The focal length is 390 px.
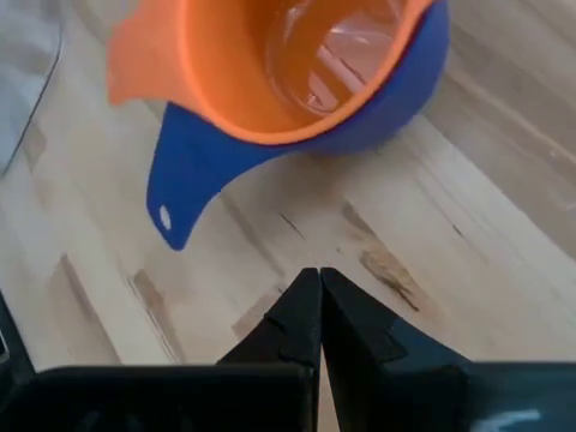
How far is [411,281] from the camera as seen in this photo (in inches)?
6.01

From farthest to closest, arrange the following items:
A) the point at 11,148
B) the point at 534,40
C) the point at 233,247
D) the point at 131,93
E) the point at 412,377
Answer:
the point at 11,148 > the point at 233,247 > the point at 131,93 > the point at 534,40 > the point at 412,377

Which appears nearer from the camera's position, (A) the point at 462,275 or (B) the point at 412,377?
(B) the point at 412,377

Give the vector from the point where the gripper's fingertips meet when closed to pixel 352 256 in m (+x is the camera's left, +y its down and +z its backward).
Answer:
(-0.018, -0.002, -0.056)

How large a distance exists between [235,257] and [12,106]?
242mm

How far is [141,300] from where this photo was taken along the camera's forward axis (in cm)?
23.1

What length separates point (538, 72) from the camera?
130mm

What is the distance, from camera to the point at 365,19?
15.6cm

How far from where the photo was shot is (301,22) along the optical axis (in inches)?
6.54

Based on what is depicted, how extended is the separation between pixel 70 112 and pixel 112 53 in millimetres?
129

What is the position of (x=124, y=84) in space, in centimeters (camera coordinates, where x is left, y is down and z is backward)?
(6.6, -5.3, -15.6)

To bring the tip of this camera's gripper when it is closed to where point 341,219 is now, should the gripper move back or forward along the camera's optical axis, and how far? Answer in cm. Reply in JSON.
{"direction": "forward", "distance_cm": 5.7}

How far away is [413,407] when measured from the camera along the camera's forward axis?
1.87 inches

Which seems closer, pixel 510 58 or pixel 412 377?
pixel 412 377

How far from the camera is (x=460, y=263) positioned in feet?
0.471

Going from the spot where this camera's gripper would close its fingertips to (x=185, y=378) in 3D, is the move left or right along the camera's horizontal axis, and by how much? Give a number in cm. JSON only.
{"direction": "left", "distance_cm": 1.9}

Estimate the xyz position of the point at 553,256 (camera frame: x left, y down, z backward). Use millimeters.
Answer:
(-88, 13, -129)

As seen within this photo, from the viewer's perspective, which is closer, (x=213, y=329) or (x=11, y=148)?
(x=213, y=329)

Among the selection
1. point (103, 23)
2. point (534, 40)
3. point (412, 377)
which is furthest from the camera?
point (103, 23)

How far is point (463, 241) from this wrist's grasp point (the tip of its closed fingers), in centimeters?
6.5

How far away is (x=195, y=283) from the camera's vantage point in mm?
209

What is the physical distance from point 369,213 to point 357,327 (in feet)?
0.312

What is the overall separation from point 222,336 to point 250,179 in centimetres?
8.2

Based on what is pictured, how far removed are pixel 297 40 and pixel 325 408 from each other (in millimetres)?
161

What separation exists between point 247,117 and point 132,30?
6.0 centimetres

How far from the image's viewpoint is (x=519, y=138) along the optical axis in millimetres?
133

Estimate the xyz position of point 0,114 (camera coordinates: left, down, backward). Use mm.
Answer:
(233, -82, -311)
